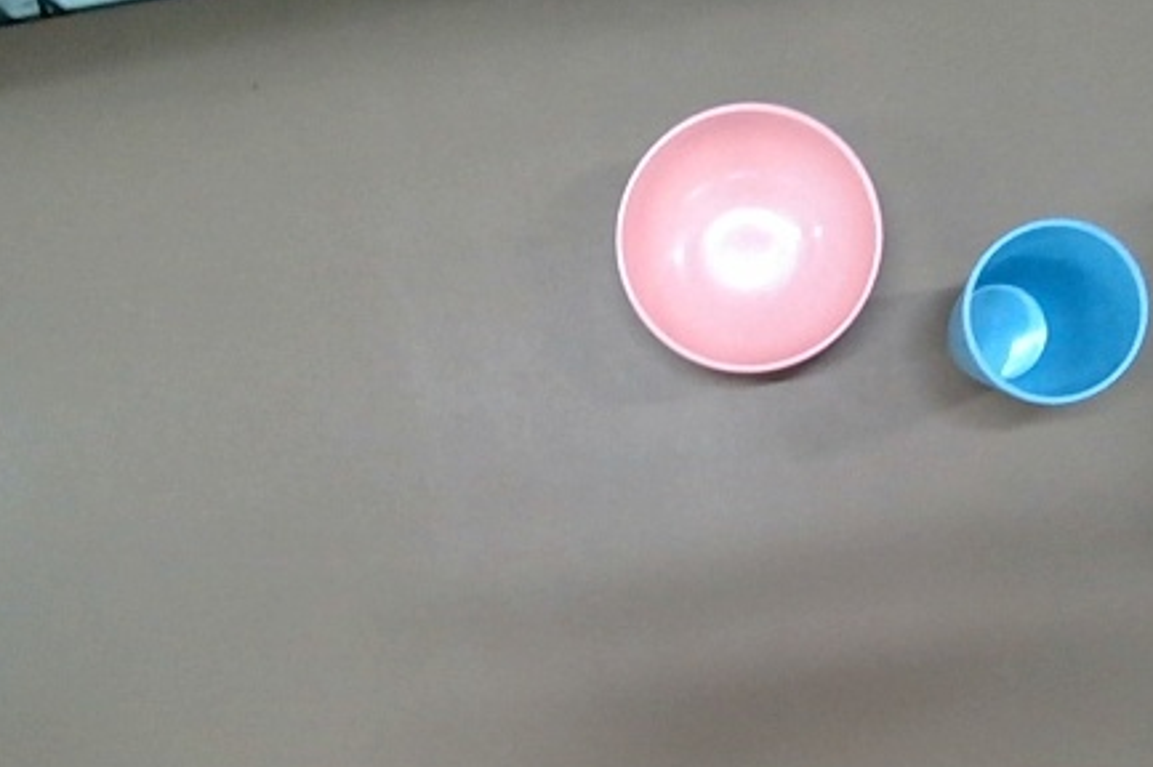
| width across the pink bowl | 0.138 m |
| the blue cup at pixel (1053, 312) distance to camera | 0.559 m |
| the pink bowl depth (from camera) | 0.569 m |
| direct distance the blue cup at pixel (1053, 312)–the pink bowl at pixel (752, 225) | 0.171 m |
